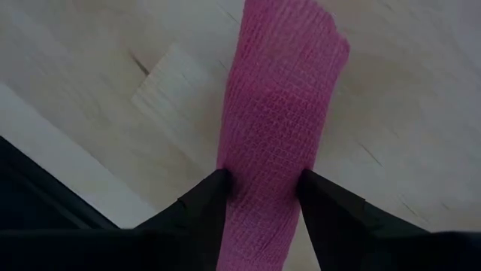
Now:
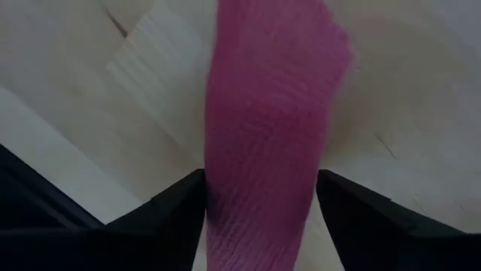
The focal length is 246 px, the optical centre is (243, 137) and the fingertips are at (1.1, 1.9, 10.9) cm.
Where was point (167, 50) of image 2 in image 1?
[182, 83]
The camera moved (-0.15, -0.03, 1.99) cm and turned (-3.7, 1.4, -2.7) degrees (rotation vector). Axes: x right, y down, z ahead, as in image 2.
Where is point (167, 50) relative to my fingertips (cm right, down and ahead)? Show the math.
In image 1: (182, 83)
Lens distortion: small
Without the rotation = (182, 83) rotated by (3.7, -1.4, 2.7) degrees = (178, 63)
Shift in y = 63 - 50 = 13 px
Pixels from centre = 63 - 137 = -74 px
Depth = (focal length * move down - pixels from centre * move ahead) / shift = (246 * (-0.03) - (-74) * 1.99) / 13 = (-7.38 - (-147.26)) / 13 = 139.88 / 13 = 10.8 cm
Right of the camera = (x - centre x) * depth / focal length = (167 - 243) * 10.8 / 246 = -3.3 cm
Down from the camera = (y - centre y) * depth / focal length = (50 - 137) * 10.8 / 246 = -3.8 cm
Offset = (right, down, depth) - fingertips = (-3.3, -3.8, 10.8) - (1.1, 1.9, 10.9) = (-4.4, -5.7, -0.1) cm
Would the fingertips close on that exact spot? no
